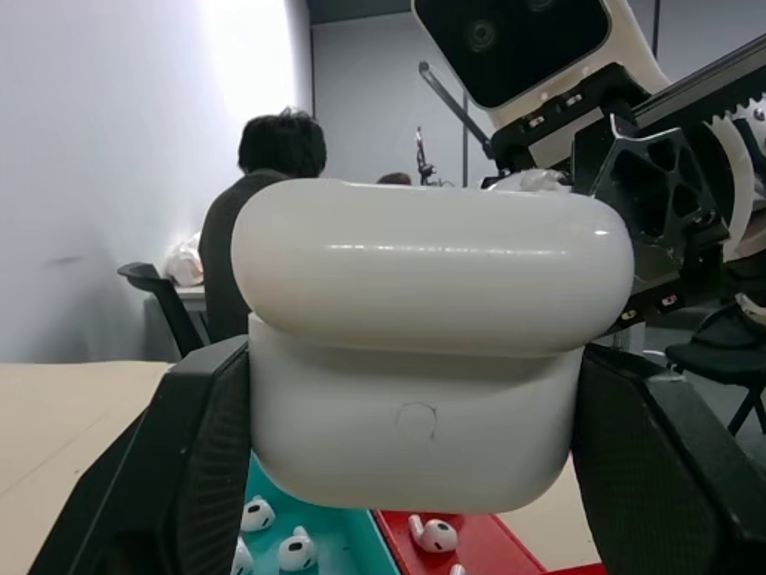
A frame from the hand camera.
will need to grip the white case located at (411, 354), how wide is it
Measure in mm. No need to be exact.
50 mm
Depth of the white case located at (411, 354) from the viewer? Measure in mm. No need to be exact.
84 mm
